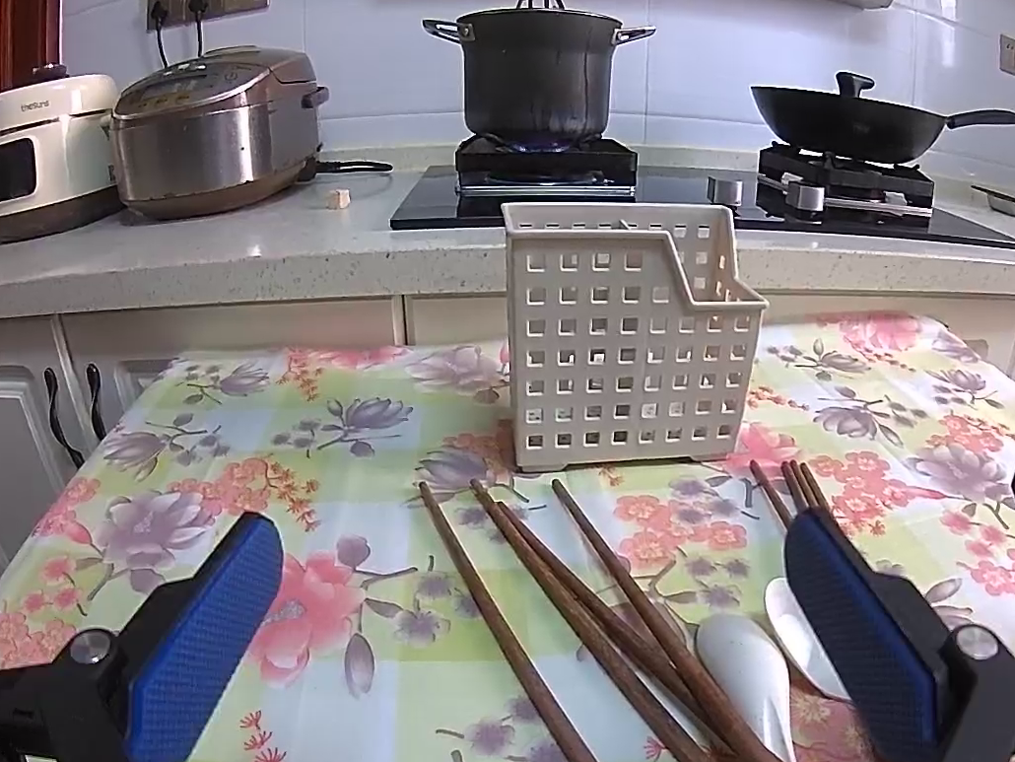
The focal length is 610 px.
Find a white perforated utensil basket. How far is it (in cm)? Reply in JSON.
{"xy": [633, 314], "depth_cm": 32.7}
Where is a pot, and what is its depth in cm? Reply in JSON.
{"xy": [539, 65], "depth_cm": 65.0}
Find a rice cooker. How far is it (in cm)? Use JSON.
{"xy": [46, 163], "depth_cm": 61.3}
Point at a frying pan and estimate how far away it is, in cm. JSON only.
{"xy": [841, 123], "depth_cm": 68.8}
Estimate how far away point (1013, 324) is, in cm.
59.9
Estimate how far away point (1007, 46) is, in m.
0.98
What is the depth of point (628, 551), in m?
0.30
